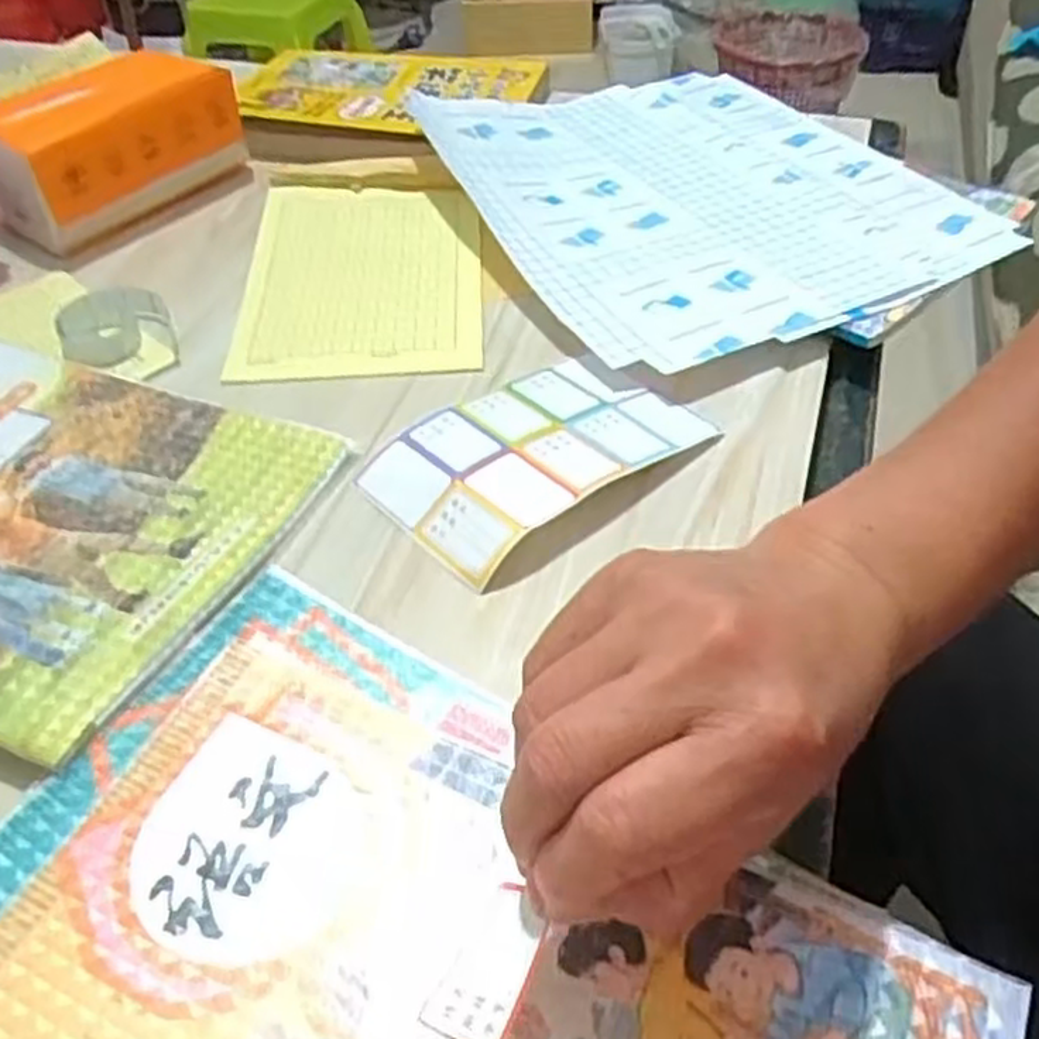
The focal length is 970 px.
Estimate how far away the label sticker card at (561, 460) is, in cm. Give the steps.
Opposite edges: (360, 486), (719, 435)
Real size ≈ 16.0 cm
Size in the image = √((719 - 360)² + (486 - 435)²) = 363 px
Depth = focal length × real size / size in the image = 970 × 16.0 / 363 = 42.8 cm
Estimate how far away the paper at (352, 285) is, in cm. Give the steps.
Opposite edges: (239, 308), (483, 308)
Real size ≈ 13.6 cm
Size in the image = 483 - 239 = 244 px
Depth = focal length × real size / size in the image = 970 × 13.6 / 244 = 54.1 cm
